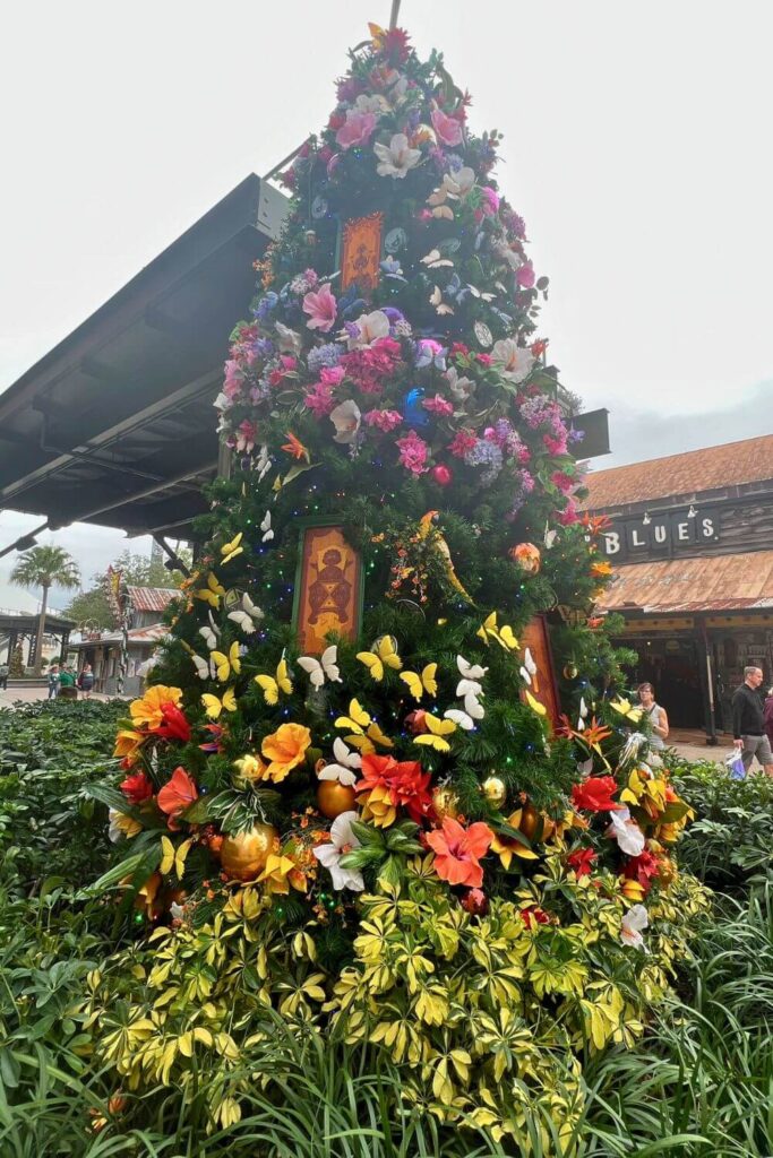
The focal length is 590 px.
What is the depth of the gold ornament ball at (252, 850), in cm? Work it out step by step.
Edge pixels: (219, 850), (276, 849)
Real size ≈ 14.4 cm
Size in pixels = sqrt((276 - 219)^2 + (850 - 849)^2) = 57 px
Depth = focal length * real size / size in pixels = 590 * 14.4 / 57 = 149.1 cm
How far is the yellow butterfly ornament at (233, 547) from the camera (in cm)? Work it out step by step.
Edge pixels: (240, 532), (221, 566)
Real size ≈ 13.6 cm
Size in pixels = sqrt((240 - 221)^2 + (566 - 532)^2) = 39 px
Depth = focal length * real size / size in pixels = 590 * 13.6 / 39 = 205.7 cm
